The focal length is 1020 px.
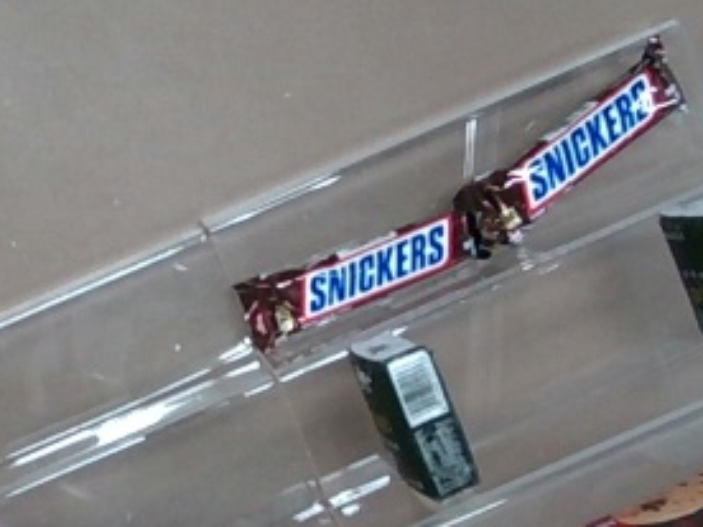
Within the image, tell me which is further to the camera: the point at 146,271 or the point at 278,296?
the point at 146,271

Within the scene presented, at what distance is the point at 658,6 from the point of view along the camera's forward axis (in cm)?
62.7

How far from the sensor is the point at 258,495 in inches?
22.87

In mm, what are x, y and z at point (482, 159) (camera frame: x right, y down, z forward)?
(73, -58, 605)

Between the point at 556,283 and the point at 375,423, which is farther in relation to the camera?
the point at 556,283

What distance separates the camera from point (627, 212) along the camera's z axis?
61.5cm

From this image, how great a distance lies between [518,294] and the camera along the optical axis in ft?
2.02

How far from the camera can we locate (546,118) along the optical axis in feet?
2.00

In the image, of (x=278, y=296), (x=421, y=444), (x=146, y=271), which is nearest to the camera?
(x=421, y=444)

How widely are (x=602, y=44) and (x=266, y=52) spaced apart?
190mm

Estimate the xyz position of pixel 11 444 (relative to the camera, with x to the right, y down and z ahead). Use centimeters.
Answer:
(-19.1, 10.1, 54.6)

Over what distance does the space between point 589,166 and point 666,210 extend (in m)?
0.04

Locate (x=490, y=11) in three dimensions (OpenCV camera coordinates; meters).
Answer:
(0.075, -0.139, 0.607)

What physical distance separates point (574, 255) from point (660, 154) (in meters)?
0.07

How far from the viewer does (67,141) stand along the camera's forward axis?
1.818 feet

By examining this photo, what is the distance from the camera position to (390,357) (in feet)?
1.54

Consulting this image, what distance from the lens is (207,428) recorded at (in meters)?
0.57

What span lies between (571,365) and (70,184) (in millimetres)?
311

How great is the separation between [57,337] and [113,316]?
0.03 m

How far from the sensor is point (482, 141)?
60.5 cm

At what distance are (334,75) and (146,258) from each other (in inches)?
5.80

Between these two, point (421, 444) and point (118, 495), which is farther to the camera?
point (118, 495)

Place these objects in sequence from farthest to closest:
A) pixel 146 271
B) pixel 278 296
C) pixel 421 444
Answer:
pixel 146 271, pixel 278 296, pixel 421 444
